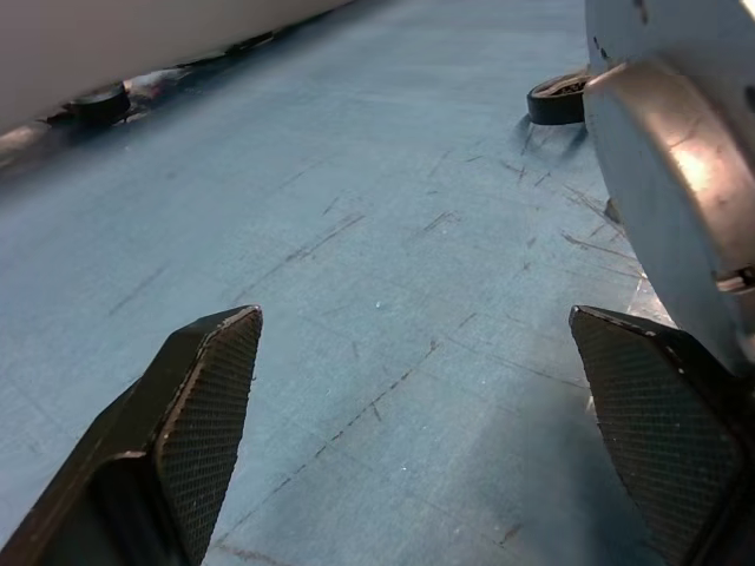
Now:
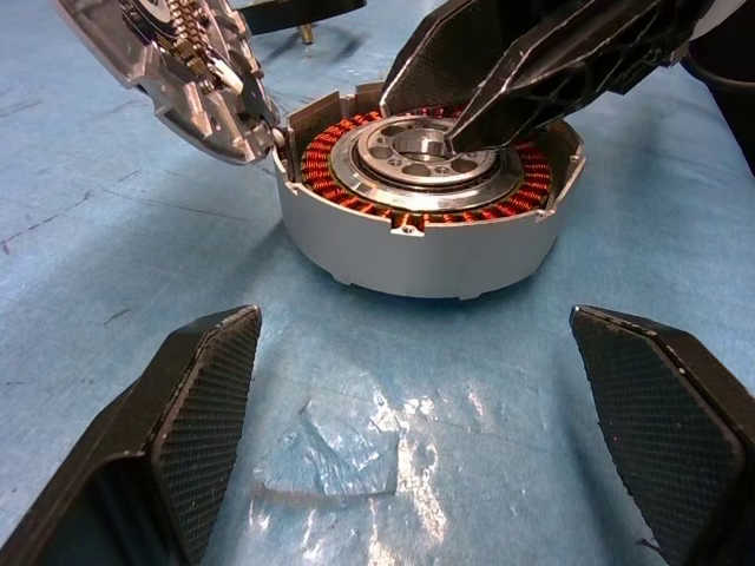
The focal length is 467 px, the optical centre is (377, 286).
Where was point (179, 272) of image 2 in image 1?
[563, 476]
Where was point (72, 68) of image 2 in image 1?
[379, 174]
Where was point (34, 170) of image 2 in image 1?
[376, 305]
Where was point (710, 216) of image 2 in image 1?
out of view
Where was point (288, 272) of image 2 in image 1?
hidden
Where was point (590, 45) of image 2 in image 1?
out of view
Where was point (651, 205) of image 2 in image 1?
out of view
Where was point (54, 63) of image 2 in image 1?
[362, 168]
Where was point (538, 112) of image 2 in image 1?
out of view
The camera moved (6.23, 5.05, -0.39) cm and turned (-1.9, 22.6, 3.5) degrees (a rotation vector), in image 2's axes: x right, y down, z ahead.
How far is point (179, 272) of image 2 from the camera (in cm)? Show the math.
Same point in image 1: (563, 476)
Lens distortion: small
Corrected for the turn = (563, 476) rotated by (1.9, -22.6, -3.5) degrees = (379, 439)
Shift in x = 379 − 179 = 200 px
Pixels from centre = 379 − 377 = 2 px
Depth = (focal length × move right − pixels from centre × move ahead) ÷ shift = (467 × 6.23 − 2 × (-0.39)) ÷ 200 = (2909.41 − (-0.78)) ÷ 200 = 2910.19 ÷ 200 = 14.6 cm
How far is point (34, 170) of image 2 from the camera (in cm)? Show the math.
Same point in image 1: (376, 305)
Lens distortion: small
Corrected for the turn = (376, 305) rotated by (1.9, -22.6, -3.5) degrees = (182, 296)
Shift in x = 182 − 34 = 148 px
Pixels from centre = 182 − 377 = -195 px
Depth = (focal length × move right − pixels from centre × move ahead) ÷ shift = (467 × 6.23 − (-195) × (-0.39)) ÷ 148 = (2909.41 − 76.05) ÷ 148 = 2833.36 ÷ 148 = 19.1 cm
